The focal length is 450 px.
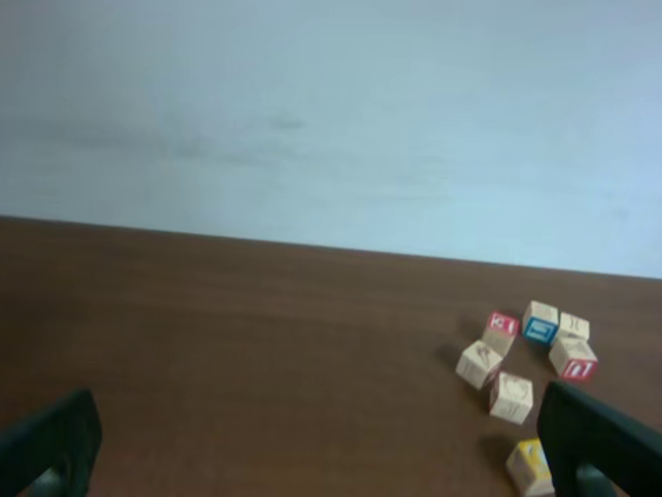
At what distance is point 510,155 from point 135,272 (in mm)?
483

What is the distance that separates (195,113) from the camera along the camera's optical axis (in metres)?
0.531

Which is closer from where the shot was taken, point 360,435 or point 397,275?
point 360,435

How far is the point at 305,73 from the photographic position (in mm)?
503

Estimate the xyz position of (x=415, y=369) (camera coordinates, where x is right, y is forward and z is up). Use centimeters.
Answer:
(8.7, 46.5, -12.5)

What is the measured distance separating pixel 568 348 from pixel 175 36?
0.537 metres

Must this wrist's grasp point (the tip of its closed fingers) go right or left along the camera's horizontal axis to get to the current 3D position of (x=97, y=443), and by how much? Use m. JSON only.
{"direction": "left", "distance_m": 0.047}

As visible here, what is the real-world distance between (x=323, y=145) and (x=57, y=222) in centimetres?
38.8

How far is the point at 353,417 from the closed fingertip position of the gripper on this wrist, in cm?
33.6

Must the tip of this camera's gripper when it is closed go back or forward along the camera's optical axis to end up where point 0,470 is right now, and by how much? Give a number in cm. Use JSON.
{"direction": "back", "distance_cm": 3.0}

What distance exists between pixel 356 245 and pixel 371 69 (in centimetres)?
23.7

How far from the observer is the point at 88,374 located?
41.5 cm

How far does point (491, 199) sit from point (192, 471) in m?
0.466

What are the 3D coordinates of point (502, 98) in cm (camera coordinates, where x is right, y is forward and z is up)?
(19.6, 51.5, 17.2)

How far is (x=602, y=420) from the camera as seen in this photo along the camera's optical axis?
0.253 ft

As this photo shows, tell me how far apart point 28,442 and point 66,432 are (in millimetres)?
11

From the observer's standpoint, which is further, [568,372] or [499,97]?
[499,97]

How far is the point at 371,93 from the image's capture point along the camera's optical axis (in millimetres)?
514

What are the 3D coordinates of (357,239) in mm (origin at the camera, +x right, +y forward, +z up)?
(37, 628, 13)

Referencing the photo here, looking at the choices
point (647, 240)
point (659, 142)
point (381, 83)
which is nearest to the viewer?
point (381, 83)

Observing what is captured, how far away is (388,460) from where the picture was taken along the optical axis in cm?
37.7

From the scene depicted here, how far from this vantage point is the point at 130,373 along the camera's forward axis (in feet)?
1.383

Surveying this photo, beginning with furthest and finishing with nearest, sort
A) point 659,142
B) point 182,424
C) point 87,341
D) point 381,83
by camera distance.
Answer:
point 659,142, point 381,83, point 87,341, point 182,424

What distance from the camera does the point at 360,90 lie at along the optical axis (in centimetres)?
51.2

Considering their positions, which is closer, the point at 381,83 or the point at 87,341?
the point at 87,341

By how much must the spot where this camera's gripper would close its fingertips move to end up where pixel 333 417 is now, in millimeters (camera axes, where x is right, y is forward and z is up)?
(4, 311, -119)

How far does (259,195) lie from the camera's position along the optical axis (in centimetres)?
59.1
